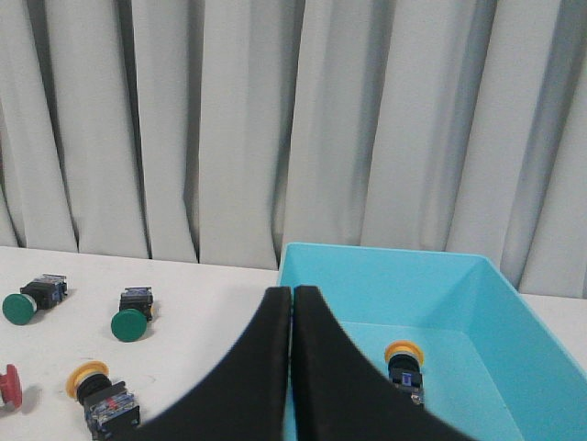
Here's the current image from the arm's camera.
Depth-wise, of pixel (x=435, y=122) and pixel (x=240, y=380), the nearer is pixel (x=240, y=380).
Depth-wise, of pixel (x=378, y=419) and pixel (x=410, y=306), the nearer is pixel (x=378, y=419).
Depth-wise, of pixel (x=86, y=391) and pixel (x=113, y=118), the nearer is pixel (x=86, y=391).
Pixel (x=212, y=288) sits 644mm from the camera.
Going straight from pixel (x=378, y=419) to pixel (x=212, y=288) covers 602mm.
